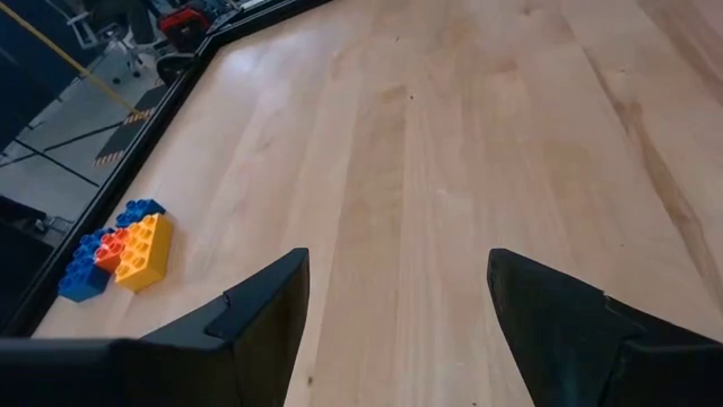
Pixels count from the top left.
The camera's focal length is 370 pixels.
gripper lateral delta to the yellow block at (144, 256): left 194 mm
lateral move to align with the small orange block at (111, 248): left 241 mm
tool tip to the yellow block at (144, 256) along axis: 172 mm
